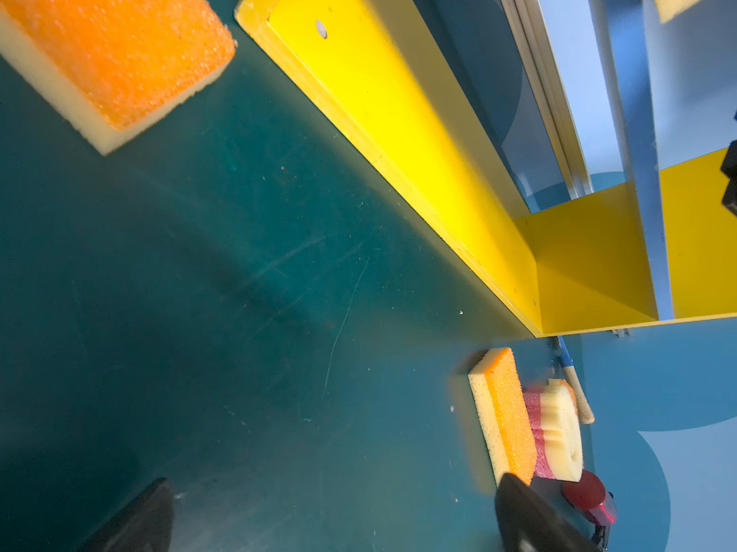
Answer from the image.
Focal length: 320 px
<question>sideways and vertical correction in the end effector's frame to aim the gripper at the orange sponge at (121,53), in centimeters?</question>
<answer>6.5 to the left, 11.0 up</answer>
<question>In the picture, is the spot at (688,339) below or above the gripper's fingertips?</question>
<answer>above</answer>
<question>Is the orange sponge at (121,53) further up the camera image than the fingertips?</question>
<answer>yes</answer>
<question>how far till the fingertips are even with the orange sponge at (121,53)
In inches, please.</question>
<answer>2.5</answer>
